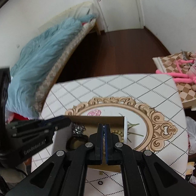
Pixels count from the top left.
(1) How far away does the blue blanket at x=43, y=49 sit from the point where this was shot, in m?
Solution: Depth: 0.566 m.
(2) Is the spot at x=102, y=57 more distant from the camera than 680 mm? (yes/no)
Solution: yes
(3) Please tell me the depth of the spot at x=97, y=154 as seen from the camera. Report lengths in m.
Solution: About 0.070 m from the camera.
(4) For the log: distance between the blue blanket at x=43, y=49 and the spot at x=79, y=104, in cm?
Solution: Roughly 58.7 cm.
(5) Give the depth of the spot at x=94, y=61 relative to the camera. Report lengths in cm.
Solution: Around 121.0 cm.
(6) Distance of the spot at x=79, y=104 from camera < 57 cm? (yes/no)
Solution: yes
